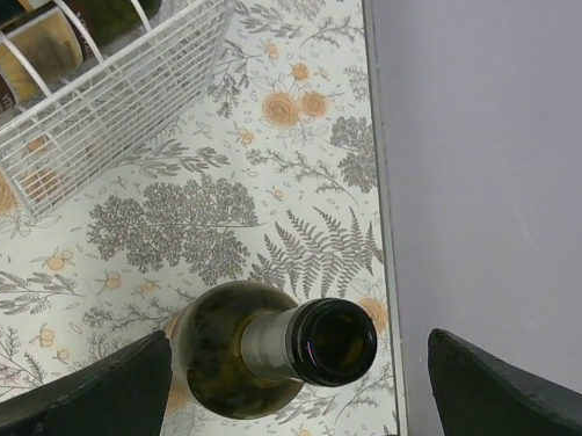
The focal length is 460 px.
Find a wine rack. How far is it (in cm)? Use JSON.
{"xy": [57, 142], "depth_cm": 29.3}
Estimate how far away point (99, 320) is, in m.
0.39
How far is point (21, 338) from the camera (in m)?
0.36
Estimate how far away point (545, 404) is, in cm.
8.4
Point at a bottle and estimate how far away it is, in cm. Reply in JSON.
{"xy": [247, 347], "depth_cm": 19.0}
